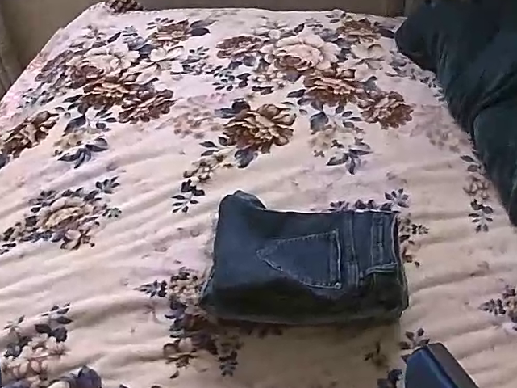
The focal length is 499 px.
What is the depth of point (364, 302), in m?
0.67
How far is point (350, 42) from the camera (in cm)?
132.0
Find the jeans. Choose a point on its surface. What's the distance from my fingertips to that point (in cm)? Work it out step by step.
Where the fingertips would meet: pixel (201, 327), depth ≈ 13.1 cm
Jeans: pixel (305, 258), depth ≈ 70.9 cm
Ahead = object depth - fingertip depth = 70.9 - 13.1 = 57.8 cm
Right of the fingertips ≈ 15.0 cm
Down from the fingertips ≈ 5.4 cm
Straight-line distance = √(ahead² + right² + down²) = √(57.8² + 15.0² + 5.4²) = 60.0 cm
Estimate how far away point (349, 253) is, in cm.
69.2
